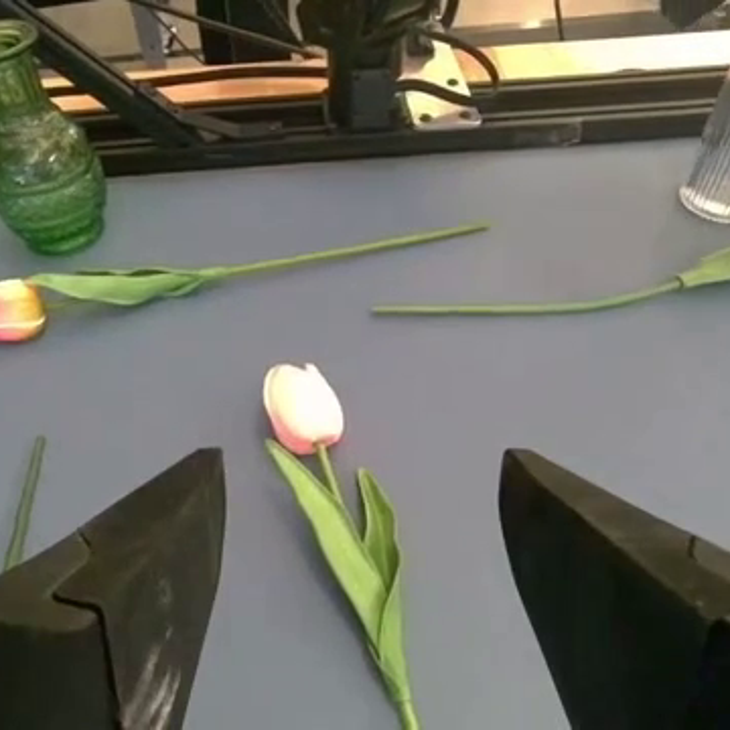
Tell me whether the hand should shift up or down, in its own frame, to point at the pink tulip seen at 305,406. Down.
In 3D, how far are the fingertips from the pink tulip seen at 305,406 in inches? 8.2 inches.
